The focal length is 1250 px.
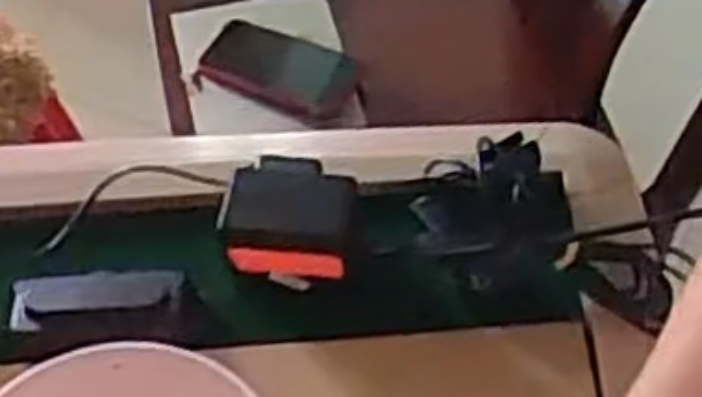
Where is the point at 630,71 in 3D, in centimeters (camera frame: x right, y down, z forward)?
(25.7, -11.6, 114.3)

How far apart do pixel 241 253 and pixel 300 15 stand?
0.581m

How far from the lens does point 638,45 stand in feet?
3.673

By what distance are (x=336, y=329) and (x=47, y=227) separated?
19.3 centimetres

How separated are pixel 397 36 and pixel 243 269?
22.56 inches

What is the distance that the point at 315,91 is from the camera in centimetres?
125.8

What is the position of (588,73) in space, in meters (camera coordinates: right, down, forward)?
(0.227, -0.120, 1.193)

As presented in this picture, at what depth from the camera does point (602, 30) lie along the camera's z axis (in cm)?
116.4

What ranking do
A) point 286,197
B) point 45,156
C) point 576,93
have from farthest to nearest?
point 576,93 > point 45,156 > point 286,197

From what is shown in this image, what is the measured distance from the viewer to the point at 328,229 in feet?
2.382

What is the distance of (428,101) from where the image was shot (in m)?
1.248

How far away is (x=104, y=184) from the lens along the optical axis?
0.789 m

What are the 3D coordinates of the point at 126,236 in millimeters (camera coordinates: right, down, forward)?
(-138, 23, 778)

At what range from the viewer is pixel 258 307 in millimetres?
746

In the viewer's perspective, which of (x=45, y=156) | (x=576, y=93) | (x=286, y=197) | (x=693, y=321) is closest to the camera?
(x=693, y=321)

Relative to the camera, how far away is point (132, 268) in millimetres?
760

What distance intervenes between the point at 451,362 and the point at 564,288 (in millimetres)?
79

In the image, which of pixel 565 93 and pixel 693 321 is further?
pixel 565 93

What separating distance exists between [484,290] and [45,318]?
0.842 ft

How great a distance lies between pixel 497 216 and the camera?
0.733 metres

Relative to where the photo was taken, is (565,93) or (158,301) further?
(565,93)

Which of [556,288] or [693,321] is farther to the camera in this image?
[556,288]

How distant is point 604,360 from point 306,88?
0.604 metres
